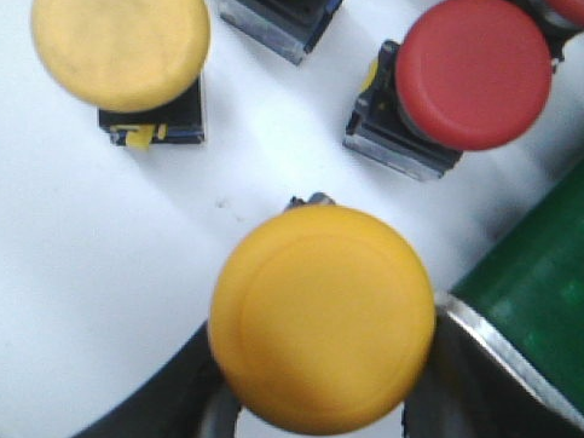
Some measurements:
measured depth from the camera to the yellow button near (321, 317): 10 centimetres
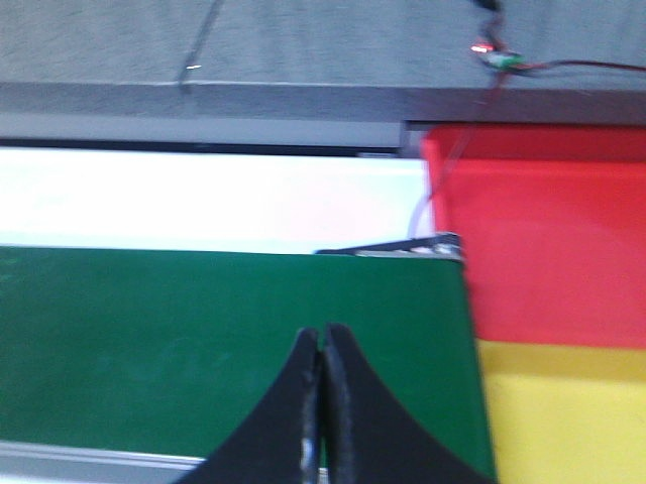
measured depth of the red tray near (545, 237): 47 centimetres
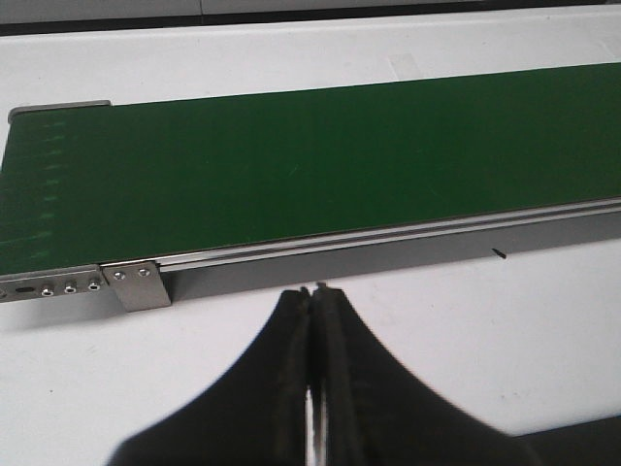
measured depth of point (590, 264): 41 centimetres
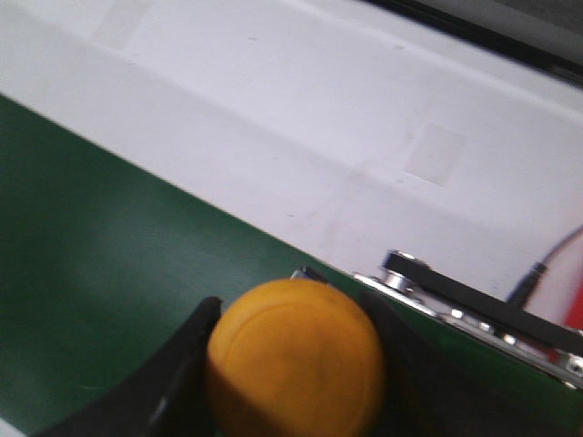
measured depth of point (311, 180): 32 centimetres
